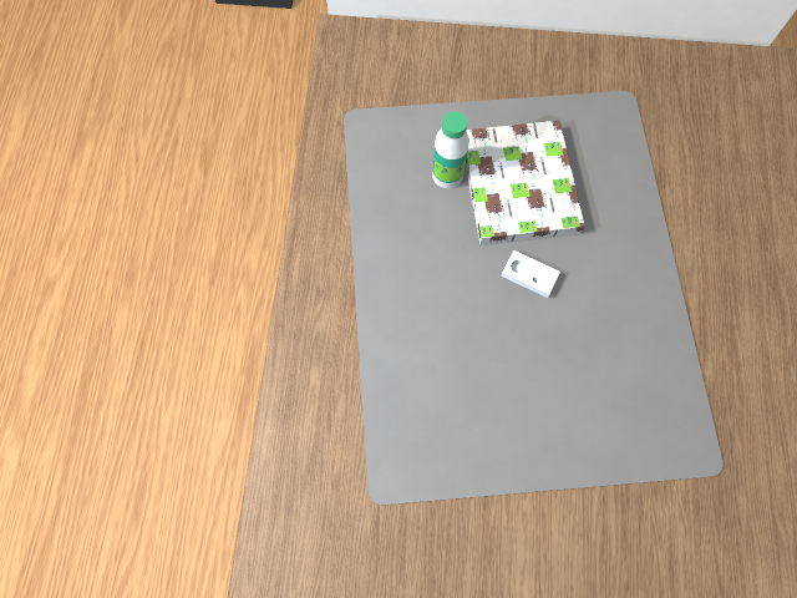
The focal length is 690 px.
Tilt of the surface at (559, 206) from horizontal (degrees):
0 degrees
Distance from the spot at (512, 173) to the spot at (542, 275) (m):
0.146m
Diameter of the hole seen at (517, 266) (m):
0.018m
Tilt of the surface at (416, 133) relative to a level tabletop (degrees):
0 degrees
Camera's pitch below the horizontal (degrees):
70 degrees
